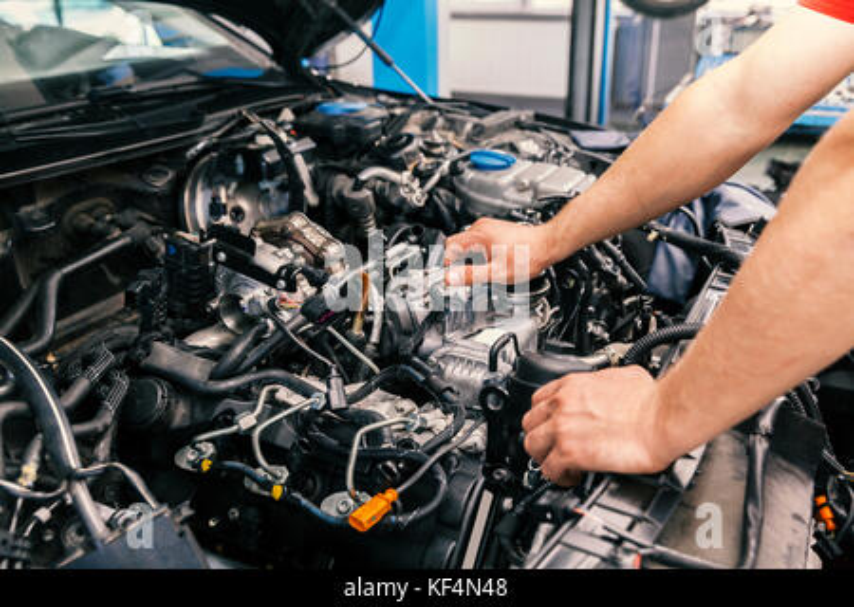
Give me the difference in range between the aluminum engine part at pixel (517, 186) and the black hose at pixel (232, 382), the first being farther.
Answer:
Approximately 0.278 m.
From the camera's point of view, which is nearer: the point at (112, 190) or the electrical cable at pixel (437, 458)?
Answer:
The electrical cable at pixel (437, 458).
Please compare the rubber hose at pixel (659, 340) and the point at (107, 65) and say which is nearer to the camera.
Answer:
The rubber hose at pixel (659, 340).
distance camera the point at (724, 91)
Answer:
Approximately 0.921 m.
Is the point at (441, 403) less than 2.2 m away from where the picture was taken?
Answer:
Yep.
